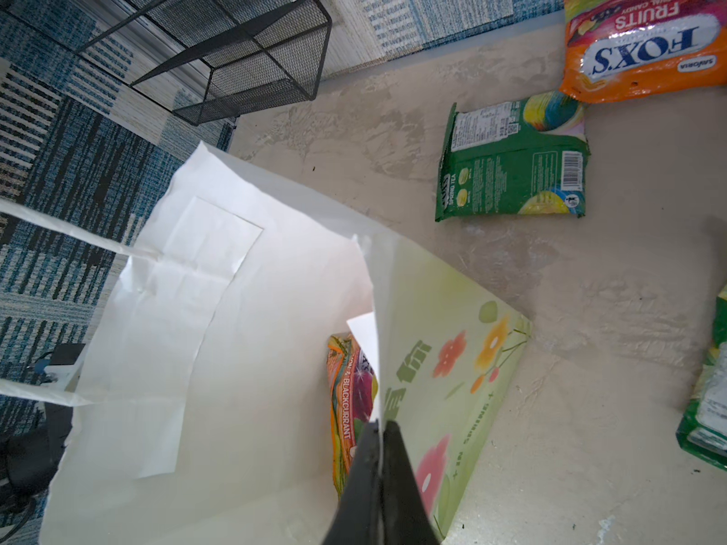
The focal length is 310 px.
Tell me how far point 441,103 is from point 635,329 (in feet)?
1.087

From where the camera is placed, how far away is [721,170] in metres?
0.237

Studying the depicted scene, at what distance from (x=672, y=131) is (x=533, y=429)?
0.282 m

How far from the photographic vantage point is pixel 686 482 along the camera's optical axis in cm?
20.9

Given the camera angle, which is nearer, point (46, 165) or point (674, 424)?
point (674, 424)

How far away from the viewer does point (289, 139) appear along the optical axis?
0.580m

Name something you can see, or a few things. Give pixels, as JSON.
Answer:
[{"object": "blackcurrant packet", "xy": [346, 400]}, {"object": "cord handle", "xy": [33, 216]}]

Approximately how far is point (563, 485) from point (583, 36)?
0.394 meters

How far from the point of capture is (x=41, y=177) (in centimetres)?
53.7

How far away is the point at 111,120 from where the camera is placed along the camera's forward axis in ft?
1.967

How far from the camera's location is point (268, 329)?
8.74 inches

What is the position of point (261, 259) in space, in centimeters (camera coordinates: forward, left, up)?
(19.8, 6.4, 0.8)

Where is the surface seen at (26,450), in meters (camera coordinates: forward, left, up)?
(0.300, 0.309, -0.153)

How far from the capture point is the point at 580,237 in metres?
0.282

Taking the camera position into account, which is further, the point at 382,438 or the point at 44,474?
the point at 44,474

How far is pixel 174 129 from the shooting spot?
68.6 centimetres

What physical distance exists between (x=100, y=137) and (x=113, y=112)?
0.174ft

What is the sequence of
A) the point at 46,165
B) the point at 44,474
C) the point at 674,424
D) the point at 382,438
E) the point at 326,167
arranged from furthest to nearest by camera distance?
the point at 46,165 → the point at 326,167 → the point at 44,474 → the point at 674,424 → the point at 382,438
